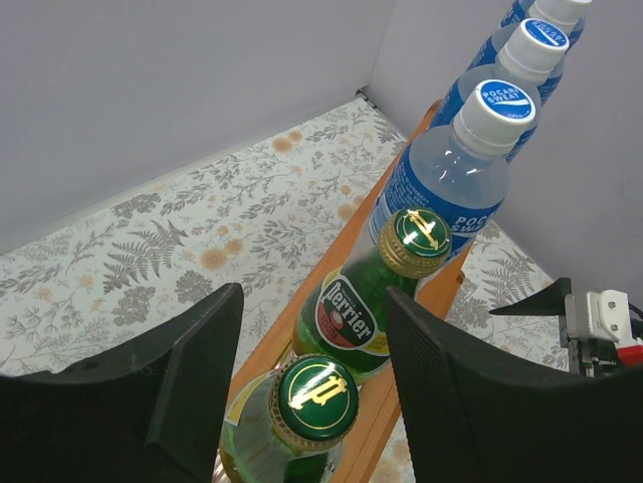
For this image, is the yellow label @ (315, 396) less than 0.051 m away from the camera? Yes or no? no
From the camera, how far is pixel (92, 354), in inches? 21.7
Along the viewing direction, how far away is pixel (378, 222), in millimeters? 249
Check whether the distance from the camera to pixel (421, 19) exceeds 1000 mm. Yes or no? no
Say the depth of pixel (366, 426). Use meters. 0.287
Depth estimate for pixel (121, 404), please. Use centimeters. 6.0
